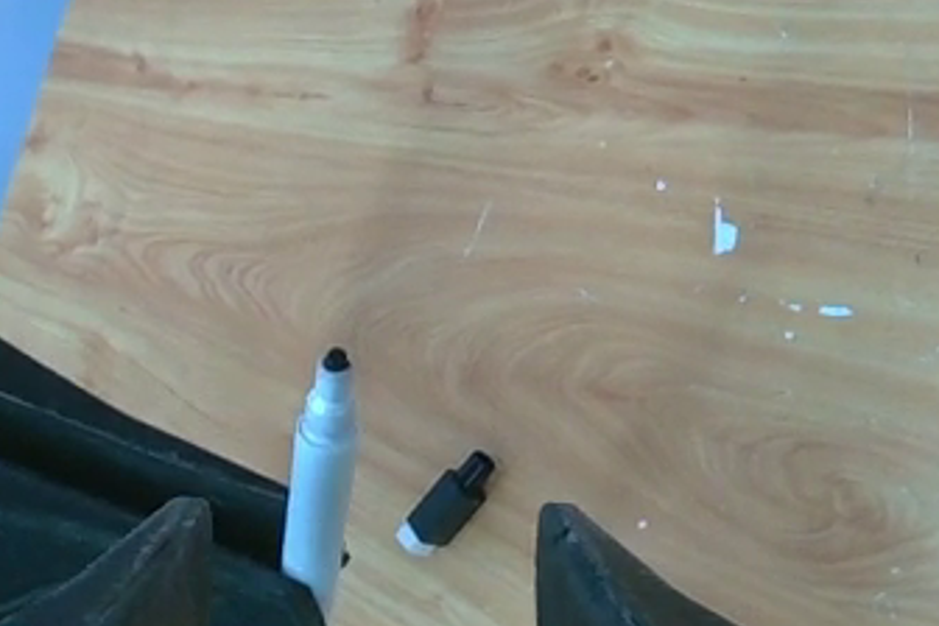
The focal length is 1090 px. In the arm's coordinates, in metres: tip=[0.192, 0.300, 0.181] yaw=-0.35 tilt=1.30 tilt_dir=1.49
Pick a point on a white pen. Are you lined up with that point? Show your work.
White pen: pixel (322, 465)
Spot straight below the gripper: (836, 623)
Error right in the picture ≈ -0.004 m
Error up in the picture ≈ 0.009 m
Picture right, in the arm's axes = (cos(yaw), sin(yaw)) = (cos(-0.35), sin(-0.35)) = (0.939, -0.343)
Picture up, in the arm's axes = (-sin(yaw), cos(yaw)) = (0.343, 0.939)
Move = error right × picture right + error up × picture up = -0.004 × (0.939, -0.343) + 0.009 × (0.343, 0.939) = (-0.001, 0.010) m
Target = tip + move = (0.192, 0.300) + (-0.001, 0.010) = (0.191, 0.310) m
Length of the move = √((-0.001)² + 0.010²) = 0.010 m
Lined up (within 0.02 m)? 0.010 < 0.02, so yes
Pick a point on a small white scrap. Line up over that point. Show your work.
Small white scrap: pixel (728, 233)
Spot straight below the gripper: (836, 623)
Error right in the picture ≈ -0.016 m
Error up in the picture ≈ 0.110 m
Picture right, in the arm's axes = (cos(yaw), sin(yaw)) = (cos(-0.35), sin(-0.35)) = (0.939, -0.343)
Picture up, in the arm's axes = (-sin(yaw), cos(yaw)) = (0.343, 0.939)
Move = error right × picture right + error up × picture up = -0.016 × (0.939, -0.343) + 0.110 × (0.343, 0.939) = (0.023, 0.109) m
Target = tip + move = (0.192, 0.300) + (0.023, 0.109) = (0.215, 0.409) m
Length of the move = √(0.023² + 0.109²) = 0.111 m
Already lined up (within 0.02 m)? 0.111 ≥ 0.02, so no
